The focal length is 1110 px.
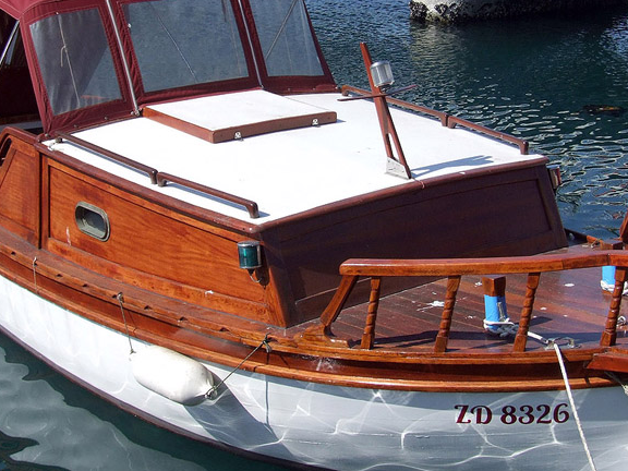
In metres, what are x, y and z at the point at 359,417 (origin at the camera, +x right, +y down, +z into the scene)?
(0.31, 1.25, 7.71)

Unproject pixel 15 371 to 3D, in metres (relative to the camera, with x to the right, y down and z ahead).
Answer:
(-2.84, 1.29, 10.75)

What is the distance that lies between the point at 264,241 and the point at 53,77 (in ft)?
10.1

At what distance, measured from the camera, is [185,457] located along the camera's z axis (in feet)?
30.1

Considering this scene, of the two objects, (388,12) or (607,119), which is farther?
(388,12)

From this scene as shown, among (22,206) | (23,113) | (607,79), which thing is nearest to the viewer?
(22,206)

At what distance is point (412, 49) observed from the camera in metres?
26.1

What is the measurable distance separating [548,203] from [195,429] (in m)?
3.44

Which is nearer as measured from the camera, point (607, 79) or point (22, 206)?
point (22, 206)

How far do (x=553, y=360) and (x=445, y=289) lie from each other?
1.61m

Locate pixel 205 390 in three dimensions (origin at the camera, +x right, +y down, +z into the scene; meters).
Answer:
(-0.76, 1.09, 7.93)

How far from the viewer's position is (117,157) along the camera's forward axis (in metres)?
8.88

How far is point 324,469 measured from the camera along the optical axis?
836cm

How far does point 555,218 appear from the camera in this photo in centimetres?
935

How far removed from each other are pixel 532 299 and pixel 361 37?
70.9ft

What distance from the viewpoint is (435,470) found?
7892 mm

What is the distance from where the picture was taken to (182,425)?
8998mm

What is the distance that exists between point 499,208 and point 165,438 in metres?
3.38

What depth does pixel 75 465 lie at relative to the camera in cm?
922

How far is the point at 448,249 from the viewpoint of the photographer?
8.73 metres

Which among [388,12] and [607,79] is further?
[388,12]

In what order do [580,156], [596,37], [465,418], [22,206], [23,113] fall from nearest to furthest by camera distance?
[465,418] < [22,206] < [23,113] < [580,156] < [596,37]

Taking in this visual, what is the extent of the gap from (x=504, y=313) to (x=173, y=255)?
258 centimetres
